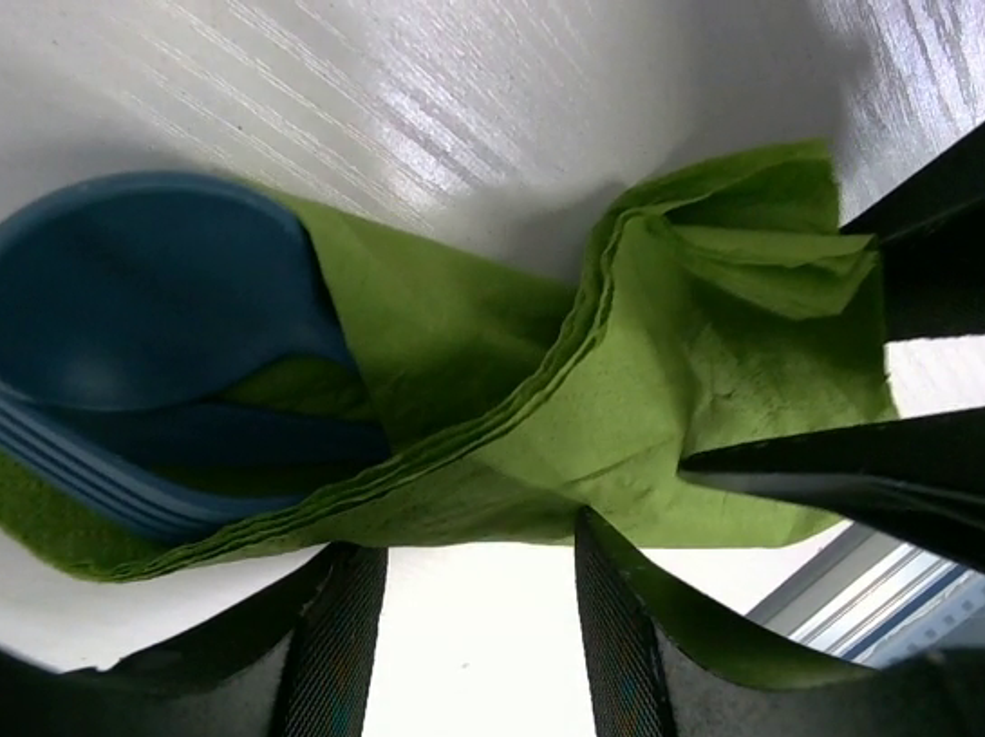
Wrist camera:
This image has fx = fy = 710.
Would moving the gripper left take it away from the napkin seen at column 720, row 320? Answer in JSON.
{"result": true}
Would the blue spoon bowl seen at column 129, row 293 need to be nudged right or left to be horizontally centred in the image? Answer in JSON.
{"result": "right"}
